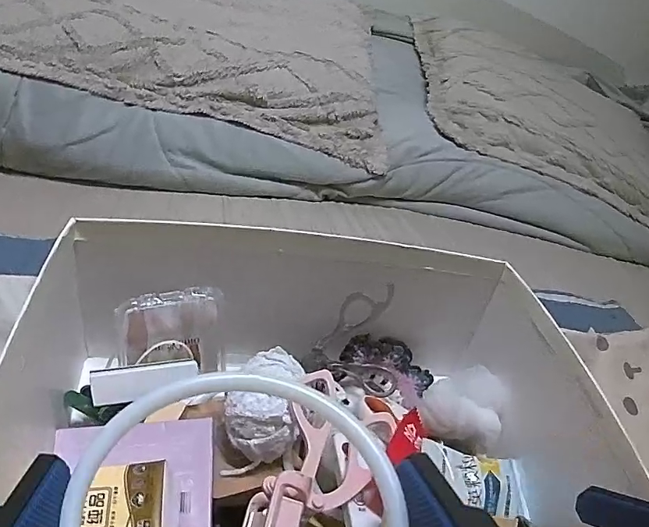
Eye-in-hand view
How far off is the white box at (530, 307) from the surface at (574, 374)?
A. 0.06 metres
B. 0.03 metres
A
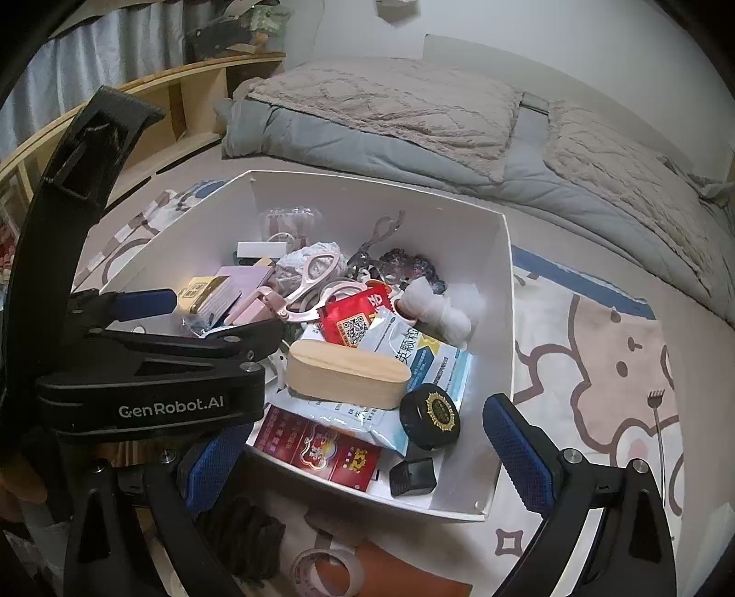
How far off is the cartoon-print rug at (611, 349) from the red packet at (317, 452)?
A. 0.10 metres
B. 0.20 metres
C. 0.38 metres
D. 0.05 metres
C
